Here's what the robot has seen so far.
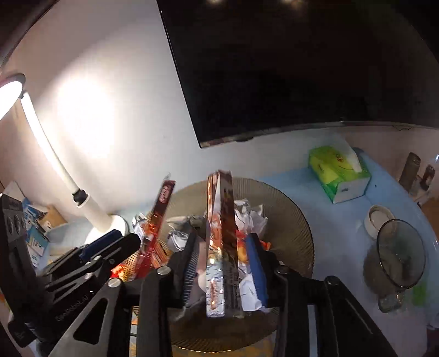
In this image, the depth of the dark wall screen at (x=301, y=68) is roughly 150 mm.
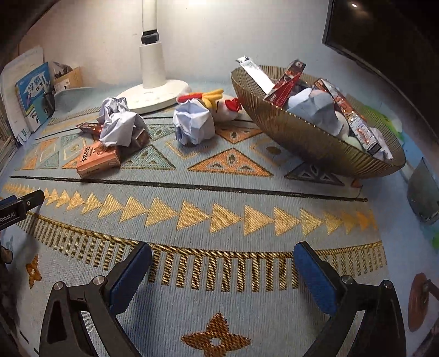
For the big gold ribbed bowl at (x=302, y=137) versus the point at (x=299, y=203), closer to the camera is the big gold ribbed bowl at (x=302, y=137).
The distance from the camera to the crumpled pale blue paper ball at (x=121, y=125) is 148 mm.
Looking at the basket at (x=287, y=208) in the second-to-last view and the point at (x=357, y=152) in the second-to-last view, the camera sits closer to the basket at (x=287, y=208) in the second-to-last view.
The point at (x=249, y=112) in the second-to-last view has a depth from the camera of 193 mm.
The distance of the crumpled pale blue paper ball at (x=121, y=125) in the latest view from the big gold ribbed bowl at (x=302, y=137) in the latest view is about 178 mm.
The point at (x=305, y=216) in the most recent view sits 142 mm from the camera.
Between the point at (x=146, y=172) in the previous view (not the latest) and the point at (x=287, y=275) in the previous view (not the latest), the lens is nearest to the point at (x=287, y=275) in the previous view (not the latest).
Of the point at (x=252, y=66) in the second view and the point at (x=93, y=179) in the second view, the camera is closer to the point at (x=93, y=179) in the second view.
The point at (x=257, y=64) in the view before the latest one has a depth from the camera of 150 mm.
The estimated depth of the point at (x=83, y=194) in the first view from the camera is 294 mm.
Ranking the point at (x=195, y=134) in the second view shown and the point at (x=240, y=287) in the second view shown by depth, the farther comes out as the point at (x=195, y=134) in the second view shown.
